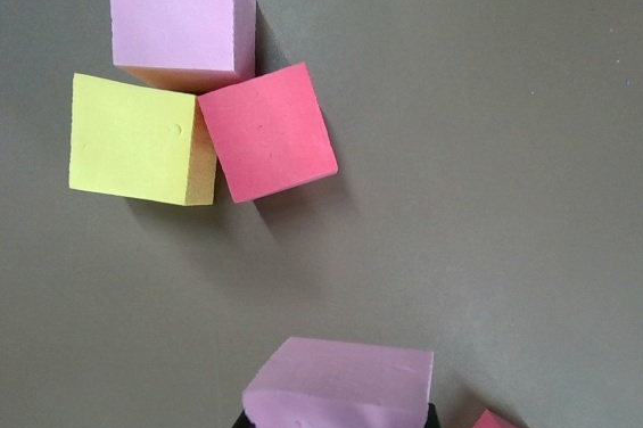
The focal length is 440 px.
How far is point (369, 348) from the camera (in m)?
0.172
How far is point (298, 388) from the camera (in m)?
0.138
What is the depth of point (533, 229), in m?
0.325
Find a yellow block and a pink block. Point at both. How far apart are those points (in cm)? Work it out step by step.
Yellow block: at (140, 139), depth ≈ 23.5 cm
Pink block: at (266, 126), depth ≈ 23.9 cm
Gap across the image ≈ 6.7 cm
Depth gap = 23.9 - 23.5 = 0.4 cm
Total distance = sqrt(gap across the image^2 + depth gap^2) = sqrt(6.7^2 + 0.4^2) = 6.7 cm
